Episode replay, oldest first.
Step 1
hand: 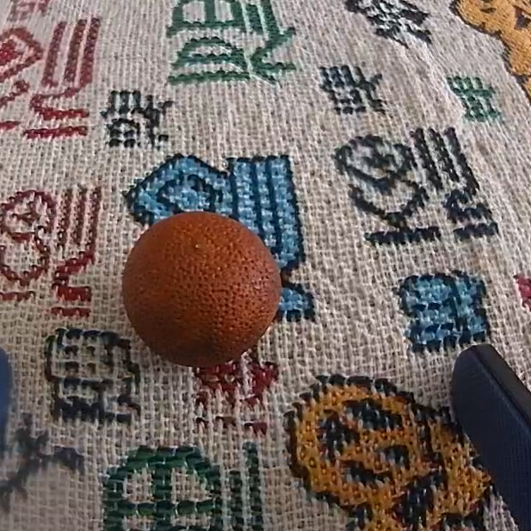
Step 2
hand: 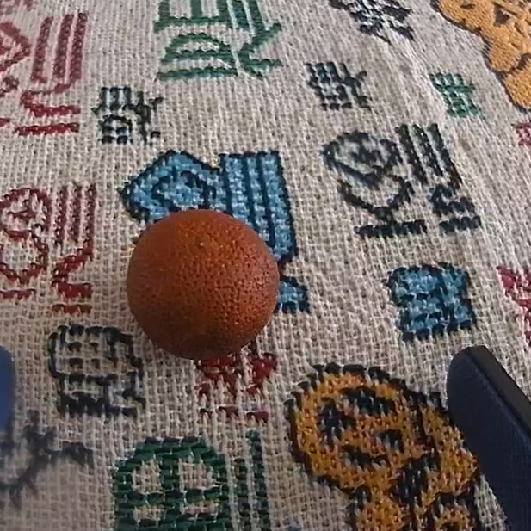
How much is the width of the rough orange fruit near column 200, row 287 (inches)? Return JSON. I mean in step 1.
{"value_in": 1.2}
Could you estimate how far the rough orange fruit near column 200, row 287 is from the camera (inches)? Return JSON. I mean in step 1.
{"value_in": 3.8}
